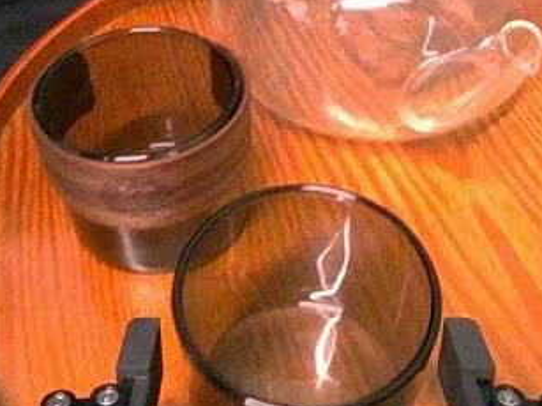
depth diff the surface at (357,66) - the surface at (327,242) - 5.3 centimeters
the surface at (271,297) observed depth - 22.2 centimeters
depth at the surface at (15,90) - 30.0 centimeters
